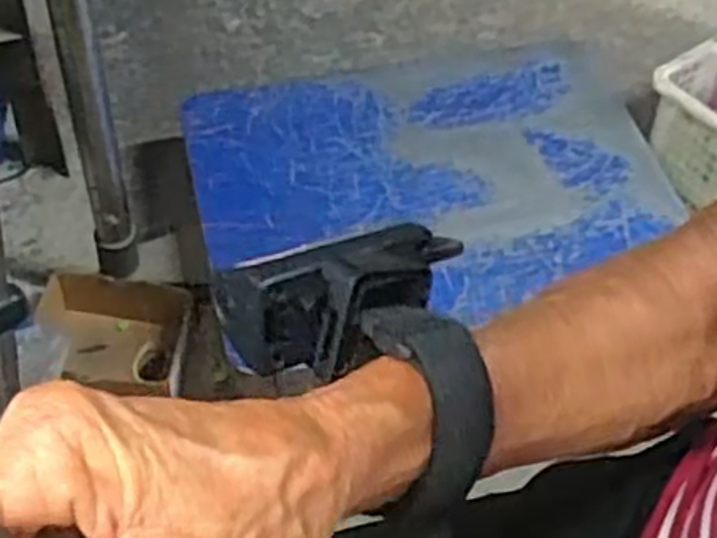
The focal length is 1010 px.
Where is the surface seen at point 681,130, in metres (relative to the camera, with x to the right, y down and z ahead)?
(0.351, -0.152, 1.167)

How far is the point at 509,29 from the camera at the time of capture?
146.4cm

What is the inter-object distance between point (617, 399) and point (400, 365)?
0.085 m

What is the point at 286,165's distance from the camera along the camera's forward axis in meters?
1.121

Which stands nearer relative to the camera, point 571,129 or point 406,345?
point 406,345

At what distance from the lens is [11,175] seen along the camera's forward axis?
1.217 metres

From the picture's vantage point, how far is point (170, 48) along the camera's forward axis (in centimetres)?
142.2

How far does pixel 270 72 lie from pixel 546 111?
42.2 centimetres

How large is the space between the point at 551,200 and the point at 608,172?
8.0cm

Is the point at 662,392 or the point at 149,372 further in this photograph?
the point at 149,372

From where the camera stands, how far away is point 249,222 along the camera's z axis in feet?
3.483

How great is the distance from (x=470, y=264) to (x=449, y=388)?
0.769 metres

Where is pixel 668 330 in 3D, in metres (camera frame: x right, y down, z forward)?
(0.097, 0.020, 0.334)

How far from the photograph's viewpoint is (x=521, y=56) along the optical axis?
1.267 metres

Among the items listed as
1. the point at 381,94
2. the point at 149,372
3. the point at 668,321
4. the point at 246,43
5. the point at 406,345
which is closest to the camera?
the point at 406,345

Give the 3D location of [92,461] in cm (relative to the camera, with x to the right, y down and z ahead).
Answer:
(-5.7, 4.1, 20.9)

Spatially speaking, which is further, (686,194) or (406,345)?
(686,194)

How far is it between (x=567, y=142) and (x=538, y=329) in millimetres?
862

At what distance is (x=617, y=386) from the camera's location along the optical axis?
0.323 meters

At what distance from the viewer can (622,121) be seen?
1.202 meters

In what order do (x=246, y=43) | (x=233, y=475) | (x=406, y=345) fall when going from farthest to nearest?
(x=246, y=43) > (x=406, y=345) > (x=233, y=475)

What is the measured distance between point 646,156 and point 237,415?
1.008 m

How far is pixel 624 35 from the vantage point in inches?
56.58
